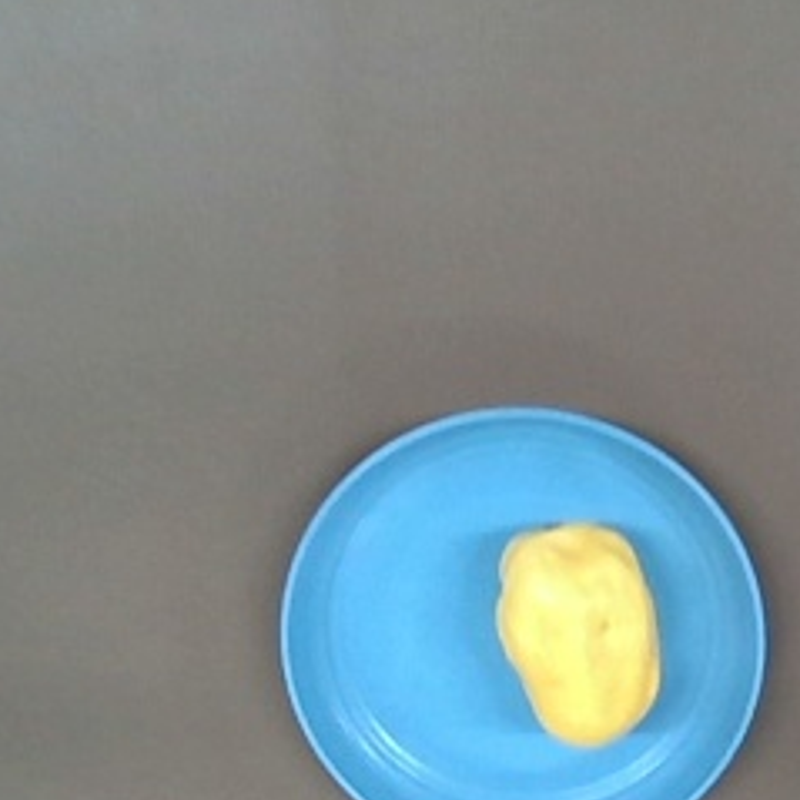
Camera distance of the blue plate at (406, 691) in inches? Answer in a sentence.

In camera coordinates, the blue plate at (406, 691) has a depth of 21.7 inches.

Can you estimate how wide the small lumpy yellow potato at (577, 607) actually is in inches? Answer in a sentence.

For the small lumpy yellow potato at (577, 607), the width is 2.3 inches.

Need the small lumpy yellow potato at (577, 607)'s length. Measure in inches. Answer in a sentence.

The maximum extent of the small lumpy yellow potato at (577, 607) is roughly 3.4 inches.

Could you estimate how far the small lumpy yellow potato at (577, 607) is from the camera in inches? Answer in a sentence.

In this image, the depth of the small lumpy yellow potato at (577, 607) is roughly 19.3 inches.

